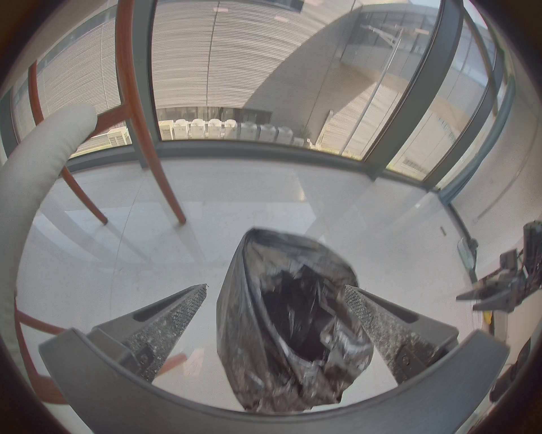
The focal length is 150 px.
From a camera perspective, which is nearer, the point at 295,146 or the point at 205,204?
the point at 205,204

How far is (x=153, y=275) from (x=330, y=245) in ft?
2.064

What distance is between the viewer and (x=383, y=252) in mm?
593

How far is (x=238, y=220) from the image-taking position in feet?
1.729

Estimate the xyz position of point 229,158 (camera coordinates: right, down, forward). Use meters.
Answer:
(-0.220, -0.314, 0.730)

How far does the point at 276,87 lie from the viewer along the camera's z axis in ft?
1.844

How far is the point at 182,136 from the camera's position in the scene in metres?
0.661

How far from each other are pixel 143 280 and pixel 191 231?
22.0 cm

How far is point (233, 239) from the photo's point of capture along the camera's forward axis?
480 mm

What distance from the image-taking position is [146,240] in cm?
39.8

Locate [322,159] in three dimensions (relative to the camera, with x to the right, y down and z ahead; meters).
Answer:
(0.325, -0.370, 0.865)

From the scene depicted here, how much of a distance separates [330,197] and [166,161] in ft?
2.848

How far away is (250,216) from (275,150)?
1.461 feet

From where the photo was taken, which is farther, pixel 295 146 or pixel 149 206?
pixel 295 146

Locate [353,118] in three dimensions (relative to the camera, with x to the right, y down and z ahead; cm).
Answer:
(51.5, -62.5, 74.1)

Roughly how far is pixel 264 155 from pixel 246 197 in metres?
0.323

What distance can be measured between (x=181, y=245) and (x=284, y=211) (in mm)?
404

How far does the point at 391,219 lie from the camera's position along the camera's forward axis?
2.498 ft

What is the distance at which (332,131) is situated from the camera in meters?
0.809

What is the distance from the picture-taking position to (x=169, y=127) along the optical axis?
0.593m

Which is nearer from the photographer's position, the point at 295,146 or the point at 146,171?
the point at 146,171
